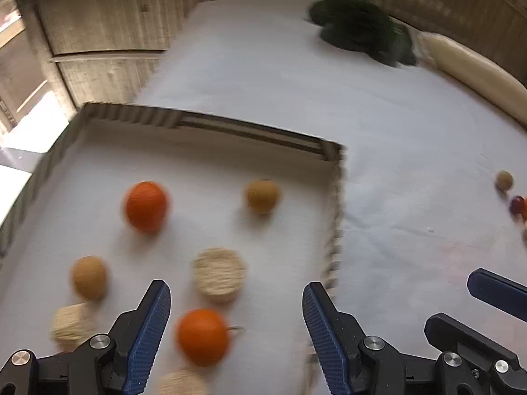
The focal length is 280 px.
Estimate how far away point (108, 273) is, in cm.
17.7
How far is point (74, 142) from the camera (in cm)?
21.6
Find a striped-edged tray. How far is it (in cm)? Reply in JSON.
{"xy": [337, 214], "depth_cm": 16.9}
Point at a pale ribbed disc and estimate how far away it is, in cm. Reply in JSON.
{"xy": [218, 274], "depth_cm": 16.1}
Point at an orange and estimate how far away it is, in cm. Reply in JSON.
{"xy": [146, 206], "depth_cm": 17.0}
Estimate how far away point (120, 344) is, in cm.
7.6
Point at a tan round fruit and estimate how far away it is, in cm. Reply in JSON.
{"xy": [262, 196], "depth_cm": 18.5}
